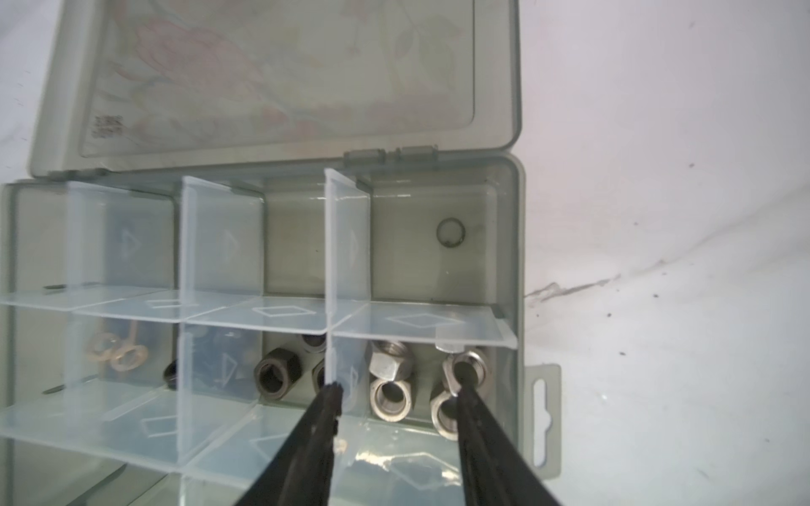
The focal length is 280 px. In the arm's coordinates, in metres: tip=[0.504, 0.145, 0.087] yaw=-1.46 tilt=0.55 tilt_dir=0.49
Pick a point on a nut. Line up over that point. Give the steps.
Nut: pixel (392, 357)
Where the gripper would land: (419, 338)
Gap right in the picture ≈ -0.010 m
Gap up in the picture ≈ -0.003 m
Picture right, in the arm's axes = (cos(yaw), sin(yaw)) = (cos(-1.46), sin(-1.46)) = (0.111, -0.994)
Picture up, in the arm's axes = (-sin(yaw), cos(yaw)) = (0.994, 0.111)
Move = gap right × picture right + gap up × picture up = -0.010 × (0.111, -0.994) + (-0.003) × (0.994, 0.111) = (-0.004, 0.010) m
New position = tip + move = (0.504, 0.145) + (-0.004, 0.010) = (0.500, 0.155) m
Length of the move = √((-0.004)² + 0.010²) = 0.011 m
Lined up to begin with (within 0.02 m)? 0.011 < 0.02, so yes
